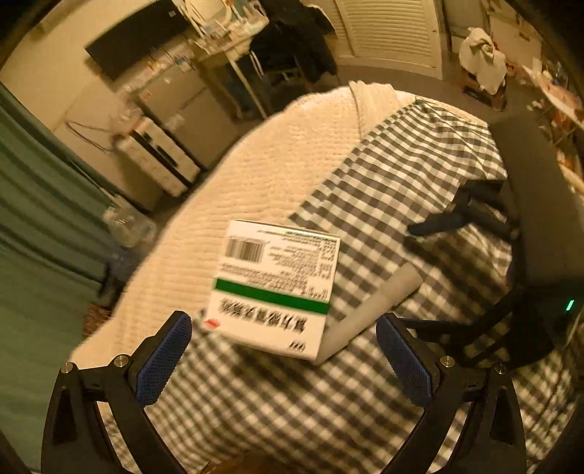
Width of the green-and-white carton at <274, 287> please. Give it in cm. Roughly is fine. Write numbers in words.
seven centimetres
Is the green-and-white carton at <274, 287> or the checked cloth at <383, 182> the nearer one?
the green-and-white carton
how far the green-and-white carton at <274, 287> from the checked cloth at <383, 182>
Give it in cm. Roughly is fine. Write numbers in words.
sixteen centimetres
